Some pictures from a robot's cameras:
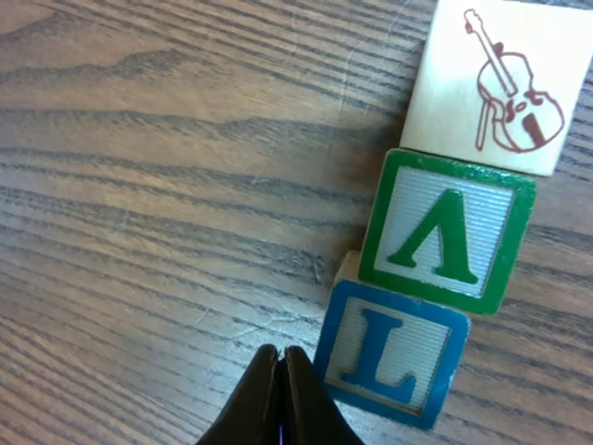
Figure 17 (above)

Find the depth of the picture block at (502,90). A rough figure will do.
It's roughly 77 mm from the lens.
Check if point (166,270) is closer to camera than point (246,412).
no
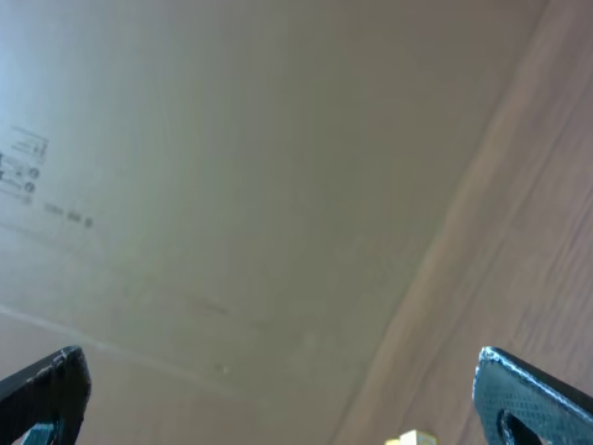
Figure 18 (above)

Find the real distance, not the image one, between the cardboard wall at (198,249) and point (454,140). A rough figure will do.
roughly 444 mm
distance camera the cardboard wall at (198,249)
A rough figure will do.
I'd estimate 643 mm.
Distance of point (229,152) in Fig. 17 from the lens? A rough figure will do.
Roughly 124 mm.
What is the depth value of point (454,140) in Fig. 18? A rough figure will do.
Its depth is about 644 mm.
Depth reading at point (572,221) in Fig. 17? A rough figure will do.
Point (572,221) in Fig. 17 sits about 106 mm away.
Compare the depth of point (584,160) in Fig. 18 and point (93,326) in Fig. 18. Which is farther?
The more distant is point (93,326) in Fig. 18.
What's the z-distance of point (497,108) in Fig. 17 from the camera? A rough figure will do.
It's about 78 mm away.
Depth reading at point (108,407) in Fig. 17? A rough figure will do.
Around 150 mm.
